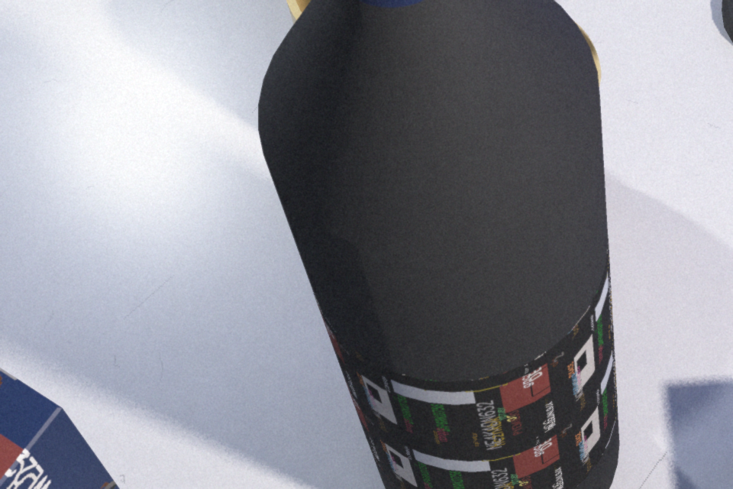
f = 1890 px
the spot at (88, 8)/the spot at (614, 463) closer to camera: The spot at (614, 463)
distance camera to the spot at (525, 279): 19 inches
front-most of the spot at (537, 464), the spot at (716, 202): The spot at (537, 464)
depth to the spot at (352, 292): 20 inches
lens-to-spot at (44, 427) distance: 19 inches
